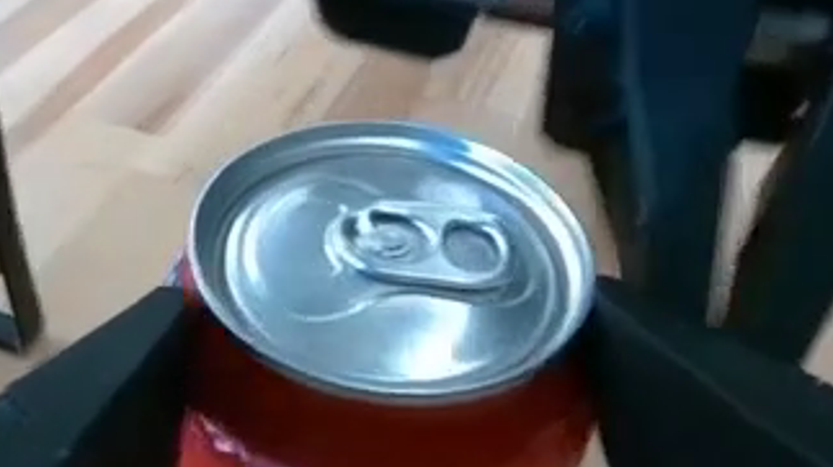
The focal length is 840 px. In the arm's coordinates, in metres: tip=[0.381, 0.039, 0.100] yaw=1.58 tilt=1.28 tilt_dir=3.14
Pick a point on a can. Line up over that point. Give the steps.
Can: pixel (390, 264)
Going straight down, the gripper lands at: (389, 326)
Offset right in the picture ≈ -0.001 m
Offset up in the picture ≈ -0.003 m
Picture right, in the arm's axes = (cos(yaw), sin(yaw)) = (cos(1.58), sin(1.58)) = (-0.009, 1.000)
Picture up, in the arm's axes = (-sin(yaw), cos(yaw)) = (-1.000, -0.009)
Move = offset right · picture right + offset up · picture up = -0.001 · (-0.009, 1.000) + (-0.003) · (-1.000, -0.009) = (0.003, -0.001) m
Goal = tip + move = (0.381, 0.039) + (0.003, -0.001) = (0.384, 0.038) m
Distance to move = √(0.003² + (-0.001)²) = 0.003 m
Lined up before the move (within 0.02 m)? 0.003 < 0.02, so yes
